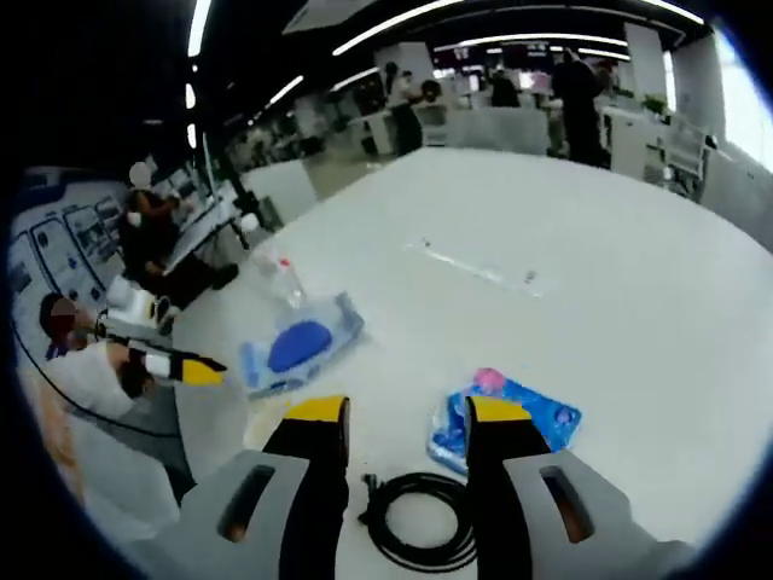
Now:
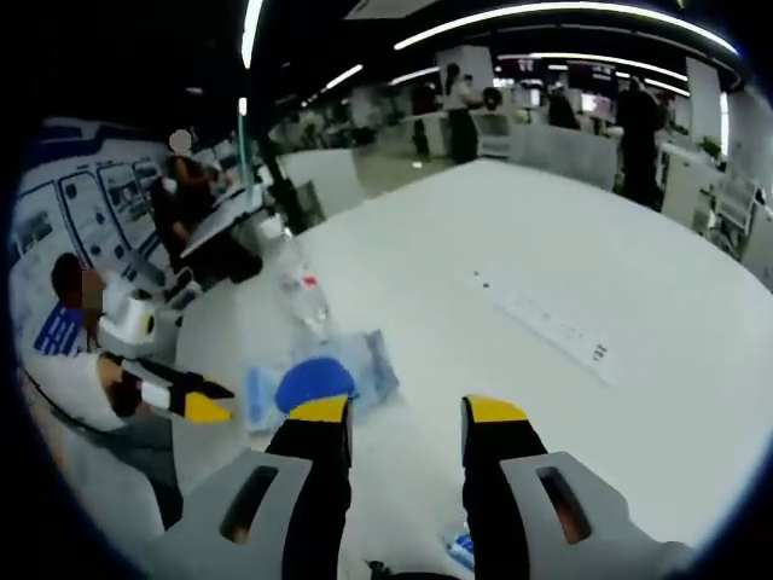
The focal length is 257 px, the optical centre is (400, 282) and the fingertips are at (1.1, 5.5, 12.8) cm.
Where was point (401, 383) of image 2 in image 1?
[366, 323]
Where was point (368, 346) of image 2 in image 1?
[338, 303]
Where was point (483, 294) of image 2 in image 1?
[436, 258]
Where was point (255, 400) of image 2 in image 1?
[251, 369]
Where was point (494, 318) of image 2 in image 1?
[444, 272]
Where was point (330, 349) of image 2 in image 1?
[308, 314]
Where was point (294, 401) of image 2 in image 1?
[284, 364]
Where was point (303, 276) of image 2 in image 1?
[279, 258]
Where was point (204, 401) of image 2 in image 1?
[200, 367]
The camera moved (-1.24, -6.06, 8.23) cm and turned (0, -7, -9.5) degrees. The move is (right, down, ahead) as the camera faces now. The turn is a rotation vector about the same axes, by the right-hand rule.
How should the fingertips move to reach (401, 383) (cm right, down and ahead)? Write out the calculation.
Match in image 1: (366, 323)
Lens distortion: too large to triangulate
Depth by eye ~ 28.1 cm
Right of the camera ~ 0.0 cm
Down from the camera ~ 11.7 cm
Offset = (right, down, depth) - fingertips = (0.0, 11.7, 28.1) - (1.1, 5.5, 12.8) = (-1.1, 6.2, 15.3) cm
Between the fingers? no
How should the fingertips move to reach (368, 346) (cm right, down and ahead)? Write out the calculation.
Match in image 1: (338, 303)
Lens distortion: small
Without the rotation = (338, 303) rotated by (0, 7, 9.5) degrees = (368, 295)
Disparity in y = 295 - 346 = -51 px
Pixels from centre = 295 - 282 = 13 px
Depth = (focal length * move down - pixels from centre * move ahead) / disparity = (257 * (-6.06) - 13 * 8.23) / (-51) = (-1557.42 - 106.99) / (-51) = -1664.41 / (-51) = 32.6 cm
Right of the camera ~ -4.2 cm
Down from the camera ~ 8.3 cm
Offset = (right, down, depth) - fingertips = (-4.2, 8.3, 32.6) - (1.1, 5.5, 12.8) = (-5.3, 2.8, 19.8) cm
Between the fingers? no
